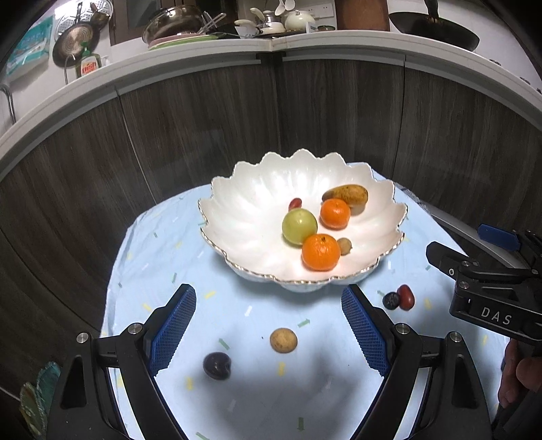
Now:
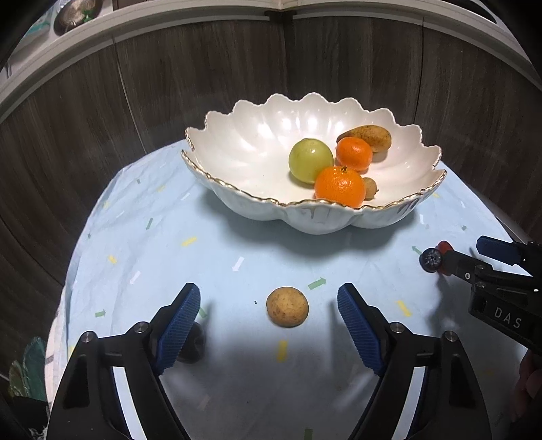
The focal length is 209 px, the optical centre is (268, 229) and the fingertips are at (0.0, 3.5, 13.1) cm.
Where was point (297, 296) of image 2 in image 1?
[289, 334]
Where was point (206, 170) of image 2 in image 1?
[219, 241]
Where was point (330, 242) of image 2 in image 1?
[314, 292]
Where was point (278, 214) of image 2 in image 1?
[273, 281]
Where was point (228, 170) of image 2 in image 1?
[234, 232]
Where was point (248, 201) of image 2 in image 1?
[250, 274]
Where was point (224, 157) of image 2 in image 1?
[230, 220]
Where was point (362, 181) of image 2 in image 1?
[338, 244]
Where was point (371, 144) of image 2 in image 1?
[349, 203]
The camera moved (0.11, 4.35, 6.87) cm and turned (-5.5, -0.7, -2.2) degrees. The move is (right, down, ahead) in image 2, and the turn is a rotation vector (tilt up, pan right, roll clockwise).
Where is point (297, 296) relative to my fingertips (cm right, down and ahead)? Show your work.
Same point in image 1: (289, 334)
Lens distortion: too large to triangulate
Estimated depth ≈ 12.5 cm
Right of the camera ≈ 1.8 cm
Down from the camera ≈ 4.2 cm
From the fingertips = (right, down, depth) − fingertips = (1.8, 4.2, 12.5) − (0.0, 3.5, 13.1) = (1.8, 0.7, -0.6) cm
Between the fingers? yes
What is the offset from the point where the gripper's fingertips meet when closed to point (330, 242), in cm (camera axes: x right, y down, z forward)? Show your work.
Same point in image 1: (314, 292)
Lens distortion: too large to triangulate
Estimated depth ≈ 17.4 cm
Right of the camera ≈ 5.4 cm
Down from the camera ≈ 1.1 cm
From the fingertips = (right, down, depth) − fingertips = (5.4, 1.1, 17.4) − (0.0, 3.5, 13.1) = (5.4, -2.4, 4.3) cm
Between the fingers? no
